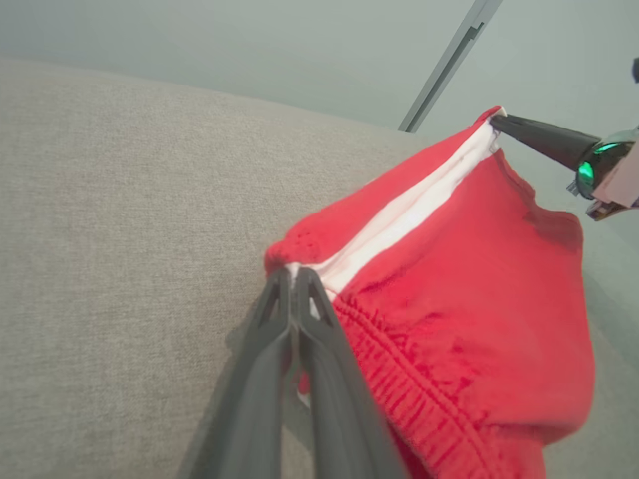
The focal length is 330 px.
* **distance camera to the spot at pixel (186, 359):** 12.1 centimeters
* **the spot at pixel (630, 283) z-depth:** 36.9 centimeters
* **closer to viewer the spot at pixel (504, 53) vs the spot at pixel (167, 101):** The spot at pixel (167, 101)
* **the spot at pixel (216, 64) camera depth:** 56.6 centimeters
